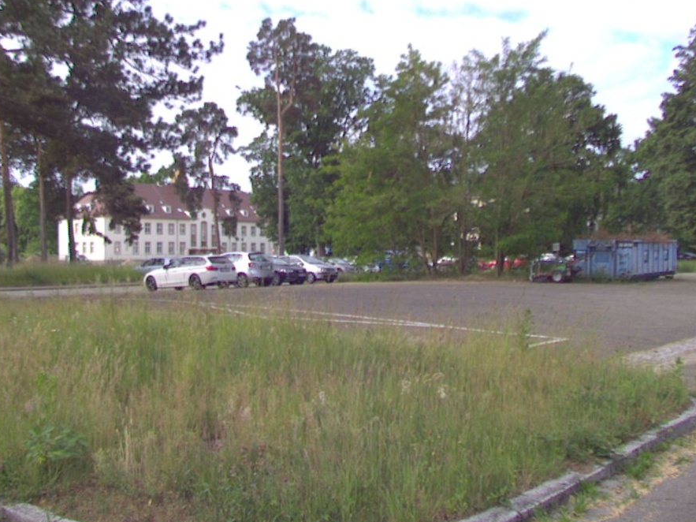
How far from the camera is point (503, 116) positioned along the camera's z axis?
109 feet

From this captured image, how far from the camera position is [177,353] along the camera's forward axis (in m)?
8.18

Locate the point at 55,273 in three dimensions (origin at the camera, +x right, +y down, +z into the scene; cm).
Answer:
(-1535, 63, 4029)

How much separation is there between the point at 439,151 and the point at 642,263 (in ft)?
31.4

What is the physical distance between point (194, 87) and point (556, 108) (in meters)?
16.4

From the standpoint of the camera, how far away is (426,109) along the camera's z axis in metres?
37.3

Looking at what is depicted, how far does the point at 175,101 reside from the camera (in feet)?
78.6

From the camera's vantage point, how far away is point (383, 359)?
7279 millimetres

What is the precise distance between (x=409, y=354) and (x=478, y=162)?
25.4 m

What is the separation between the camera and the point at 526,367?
7.69 meters

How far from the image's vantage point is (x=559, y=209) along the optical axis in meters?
35.3

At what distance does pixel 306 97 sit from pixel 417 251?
38.8 meters

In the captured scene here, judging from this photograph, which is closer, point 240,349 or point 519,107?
point 240,349

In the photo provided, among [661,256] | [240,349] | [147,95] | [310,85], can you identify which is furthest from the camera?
[310,85]

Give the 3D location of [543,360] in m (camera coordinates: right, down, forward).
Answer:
(1.96, 0.98, 8.11)

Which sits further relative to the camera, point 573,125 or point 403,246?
point 403,246

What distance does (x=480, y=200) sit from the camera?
35411 mm

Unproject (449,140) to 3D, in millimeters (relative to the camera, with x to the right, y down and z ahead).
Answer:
(4408, -5135, 34764)

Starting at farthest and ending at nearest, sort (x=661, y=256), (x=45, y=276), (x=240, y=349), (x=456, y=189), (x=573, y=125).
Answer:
(x=45, y=276)
(x=661, y=256)
(x=573, y=125)
(x=456, y=189)
(x=240, y=349)

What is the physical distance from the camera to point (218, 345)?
792cm

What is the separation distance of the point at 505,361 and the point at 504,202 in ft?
86.8

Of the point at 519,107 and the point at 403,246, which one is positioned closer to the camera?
the point at 519,107

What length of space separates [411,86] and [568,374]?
29.9 metres
